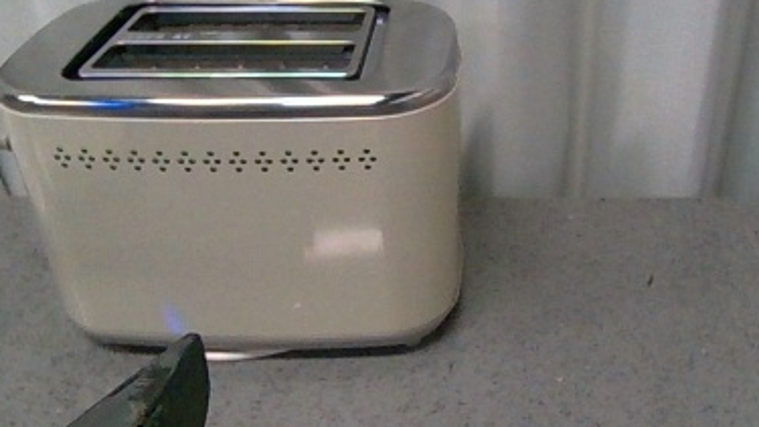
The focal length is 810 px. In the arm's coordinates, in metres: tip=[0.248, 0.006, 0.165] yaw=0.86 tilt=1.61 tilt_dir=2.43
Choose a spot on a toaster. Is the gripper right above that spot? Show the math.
Toaster: pixel (241, 160)
Where the gripper would land: below the image
Gap right in the image ≈ -0.122 m
Gap up in the image ≈ 0.291 m
Image right, in the arm's axes = (cos(yaw), sin(yaw)) = (cos(0.86), sin(0.86)) = (0.652, 0.758)
Image up, in the arm's axes = (-sin(yaw), cos(yaw)) = (-0.758, 0.652)
Move = gap right × image right + gap up × image up = -0.122 × (0.652, 0.758) + 0.291 × (-0.758, 0.652) = (-0.300, 0.097) m
Goal = tip + move = (0.248, 0.006) + (-0.300, 0.097) = (-0.052, 0.103) m
Distance to move = √((-0.300)² + 0.097²) = 0.315 m
Lined up (within 0.02 m)? 0.315 ≥ 0.02, so no
